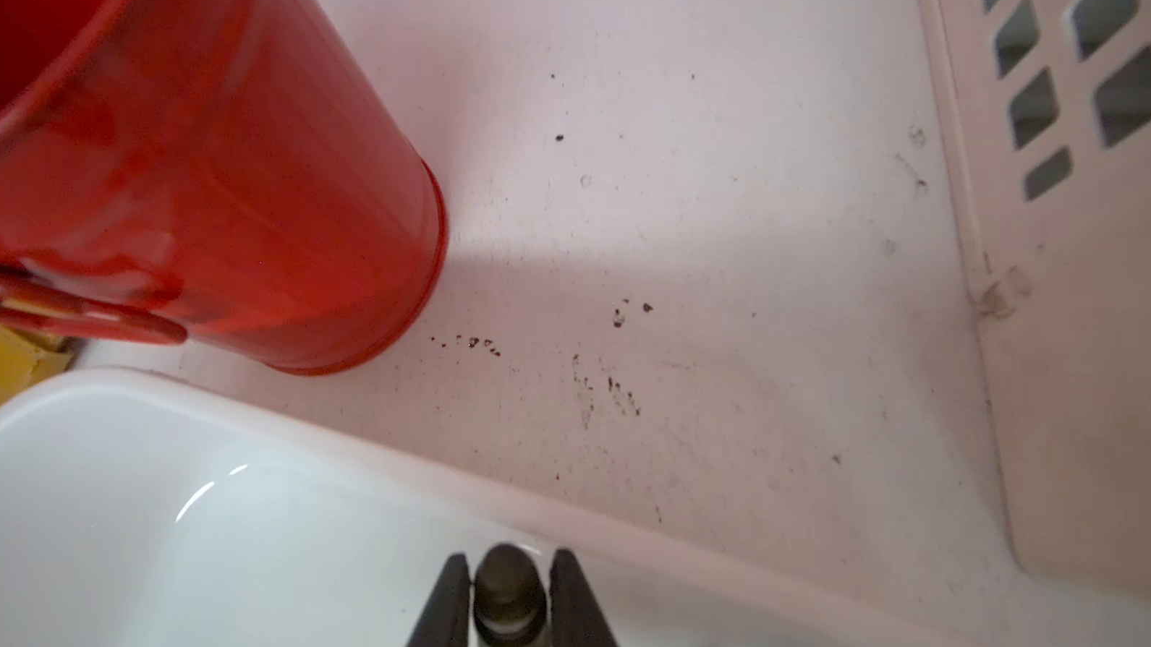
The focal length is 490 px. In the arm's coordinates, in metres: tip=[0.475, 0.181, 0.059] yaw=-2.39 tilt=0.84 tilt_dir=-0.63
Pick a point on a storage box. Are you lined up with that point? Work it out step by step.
Storage box: at (67, 506)
Where the gripper would land if lowered straight down: (516, 576)
Gap right in the picture ≈ -0.132 m
Gap up in the picture ≈ 0.010 m
Picture right, in the arm's axes = (cos(yaw), sin(yaw)) = (cos(-2.39), sin(-2.39)) = (-0.731, -0.683)
Picture up, in the arm's axes = (-sin(yaw), cos(yaw)) = (0.683, -0.731)
Move = gap right × picture right + gap up × picture up = -0.132 × (-0.731, -0.683) + 0.010 × (0.683, -0.731) = (0.103, 0.083) m
Target = tip + move = (0.475, 0.181) + (0.103, 0.083) = (0.578, 0.264) m
Length of the move = √(0.103² + 0.083²) = 0.132 m
Lined up (within 0.02 m)? 0.132 ≥ 0.02, so no
